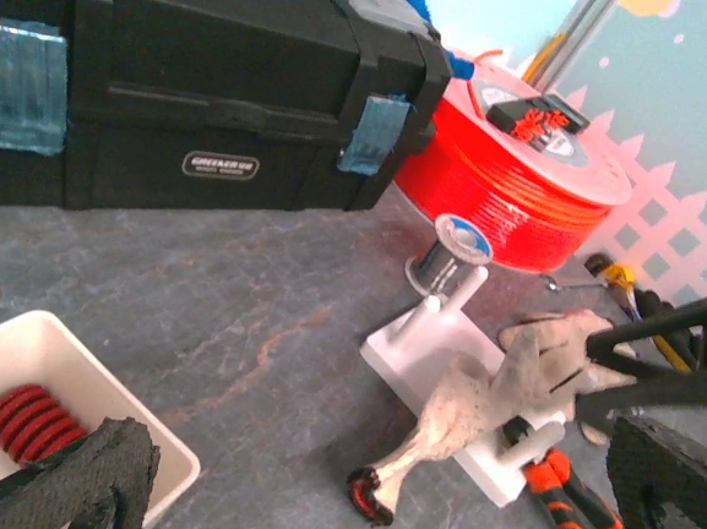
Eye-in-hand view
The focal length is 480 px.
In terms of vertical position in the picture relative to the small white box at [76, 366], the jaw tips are further down.
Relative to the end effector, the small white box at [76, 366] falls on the left.
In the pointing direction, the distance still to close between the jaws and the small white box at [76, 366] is 115 mm.
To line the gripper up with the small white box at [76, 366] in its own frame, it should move 148 mm left and 54 mm down.
